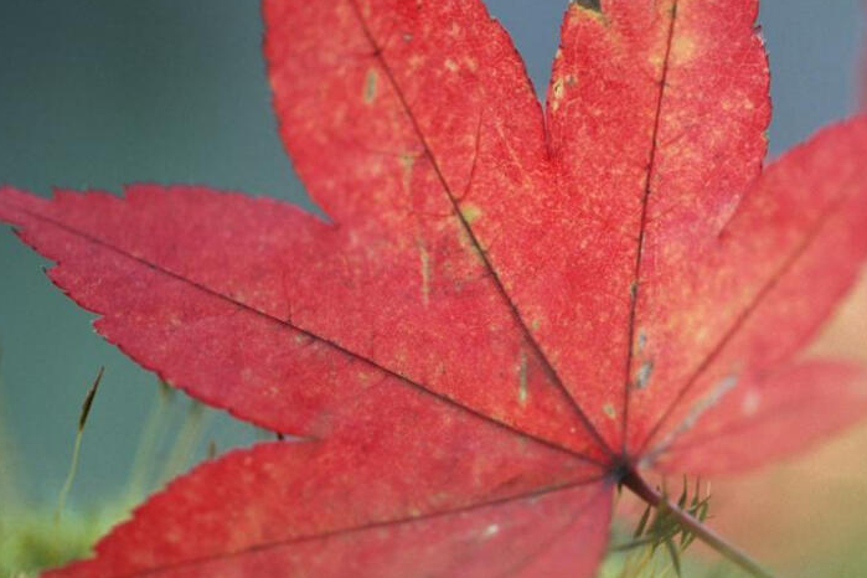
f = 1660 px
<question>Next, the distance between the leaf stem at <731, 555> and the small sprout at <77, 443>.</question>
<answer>5.0cm.</answer>
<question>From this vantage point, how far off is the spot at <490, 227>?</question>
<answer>11.3cm.</answer>
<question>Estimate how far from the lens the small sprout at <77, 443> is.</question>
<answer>12.1cm.</answer>
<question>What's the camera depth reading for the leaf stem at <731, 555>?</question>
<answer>10.3cm.</answer>
